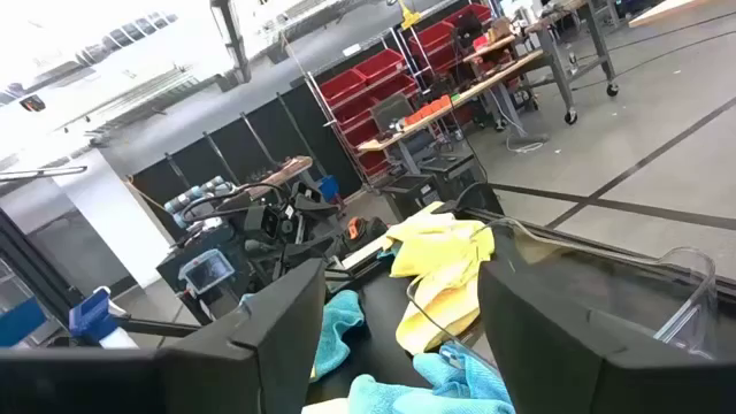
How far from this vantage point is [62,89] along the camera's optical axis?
3355 millimetres

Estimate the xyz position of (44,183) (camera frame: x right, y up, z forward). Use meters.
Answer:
(-3.574, 0.275, 4.031)

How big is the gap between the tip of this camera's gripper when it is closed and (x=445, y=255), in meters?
0.504

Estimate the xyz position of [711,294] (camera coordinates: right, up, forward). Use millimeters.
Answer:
(324, -82, 350)

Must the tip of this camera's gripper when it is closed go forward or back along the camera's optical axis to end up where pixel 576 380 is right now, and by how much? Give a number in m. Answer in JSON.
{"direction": "back", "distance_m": 0.045}

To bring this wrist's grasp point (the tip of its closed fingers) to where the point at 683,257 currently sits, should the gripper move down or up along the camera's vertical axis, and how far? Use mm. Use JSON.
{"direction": "down", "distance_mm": 33}

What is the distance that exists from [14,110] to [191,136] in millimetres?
1456

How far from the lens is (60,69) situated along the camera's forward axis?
311.1cm

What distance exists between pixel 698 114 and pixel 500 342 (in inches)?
126.52

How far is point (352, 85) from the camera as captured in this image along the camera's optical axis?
409.5 cm

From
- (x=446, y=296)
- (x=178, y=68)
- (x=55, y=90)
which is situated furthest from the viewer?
(x=178, y=68)

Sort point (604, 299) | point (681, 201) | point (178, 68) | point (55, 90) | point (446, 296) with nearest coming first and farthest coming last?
1. point (604, 299)
2. point (446, 296)
3. point (681, 201)
4. point (55, 90)
5. point (178, 68)

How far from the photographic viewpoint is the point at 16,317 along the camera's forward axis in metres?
3.170

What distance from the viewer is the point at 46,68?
3053mm

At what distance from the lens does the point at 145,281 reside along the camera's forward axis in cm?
427.8

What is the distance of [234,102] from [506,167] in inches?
119.01

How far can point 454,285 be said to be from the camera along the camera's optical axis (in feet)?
1.847

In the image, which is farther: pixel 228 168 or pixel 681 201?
pixel 228 168

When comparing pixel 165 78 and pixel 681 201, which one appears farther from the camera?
pixel 165 78

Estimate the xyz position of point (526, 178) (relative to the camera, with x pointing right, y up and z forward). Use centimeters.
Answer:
(122.1, 23.3, 290.5)

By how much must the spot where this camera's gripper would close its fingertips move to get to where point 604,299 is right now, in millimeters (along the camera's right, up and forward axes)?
(258, -86, 314)

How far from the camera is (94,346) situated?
52.5cm

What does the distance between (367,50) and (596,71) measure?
2.485 meters

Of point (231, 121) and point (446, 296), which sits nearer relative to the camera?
point (446, 296)

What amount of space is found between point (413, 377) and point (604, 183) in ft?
7.572

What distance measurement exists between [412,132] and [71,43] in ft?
9.461

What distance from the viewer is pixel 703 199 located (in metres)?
1.728
